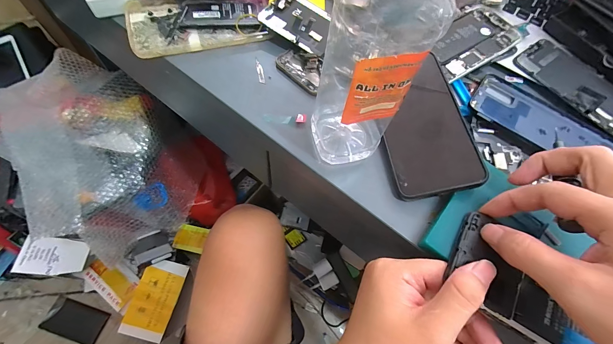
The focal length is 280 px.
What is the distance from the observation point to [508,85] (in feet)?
1.060

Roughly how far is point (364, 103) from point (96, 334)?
100.9cm

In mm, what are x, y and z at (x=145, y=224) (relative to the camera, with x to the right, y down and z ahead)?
(-395, 129, 675)

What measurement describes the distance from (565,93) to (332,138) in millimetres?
278

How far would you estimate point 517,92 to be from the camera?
32.0 cm

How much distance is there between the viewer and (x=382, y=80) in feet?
0.550

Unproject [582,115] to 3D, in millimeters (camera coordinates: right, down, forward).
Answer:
(305, -63, 305)

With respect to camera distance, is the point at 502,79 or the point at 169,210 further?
the point at 169,210

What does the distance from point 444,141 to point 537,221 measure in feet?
0.331

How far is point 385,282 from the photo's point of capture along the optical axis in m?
0.206

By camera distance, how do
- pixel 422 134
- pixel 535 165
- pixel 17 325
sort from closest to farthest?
pixel 535 165
pixel 422 134
pixel 17 325

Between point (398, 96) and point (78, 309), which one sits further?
point (78, 309)

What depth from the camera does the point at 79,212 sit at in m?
0.568

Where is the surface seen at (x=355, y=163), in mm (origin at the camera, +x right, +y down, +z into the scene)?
(48, -9, 267)

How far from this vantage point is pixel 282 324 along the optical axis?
1.277 feet

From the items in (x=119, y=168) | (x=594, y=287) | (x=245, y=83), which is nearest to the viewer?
(x=594, y=287)

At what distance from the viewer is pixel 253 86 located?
0.299m

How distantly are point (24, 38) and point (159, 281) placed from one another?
0.847 meters

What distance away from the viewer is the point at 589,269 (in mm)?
148

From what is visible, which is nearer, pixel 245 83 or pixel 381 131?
pixel 381 131

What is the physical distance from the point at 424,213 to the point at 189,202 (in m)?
0.632

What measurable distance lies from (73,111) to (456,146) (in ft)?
2.321

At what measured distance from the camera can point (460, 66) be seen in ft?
1.037
